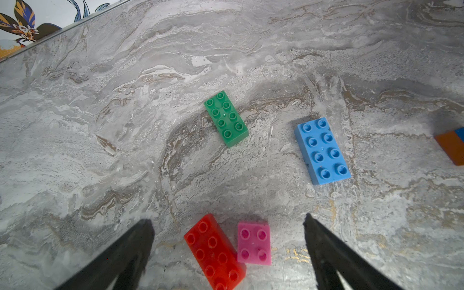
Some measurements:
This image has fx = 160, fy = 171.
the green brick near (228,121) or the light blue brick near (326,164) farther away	The green brick.
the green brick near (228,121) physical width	3.1 centimeters.
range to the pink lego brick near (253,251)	15.6 centimeters.
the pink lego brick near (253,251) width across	3.1 centimeters.
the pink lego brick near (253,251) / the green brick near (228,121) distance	13.2 centimeters.
